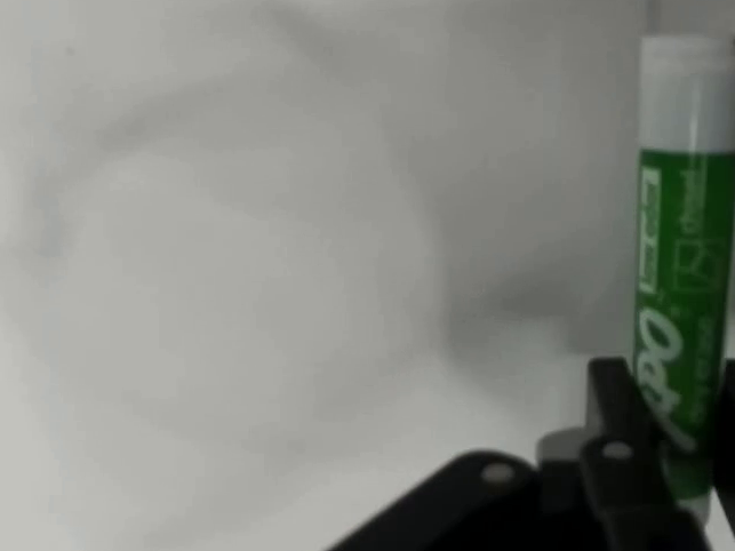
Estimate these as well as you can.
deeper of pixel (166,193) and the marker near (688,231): pixel (166,193)
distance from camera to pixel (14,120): 19.5 cm
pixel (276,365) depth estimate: 20.2 cm
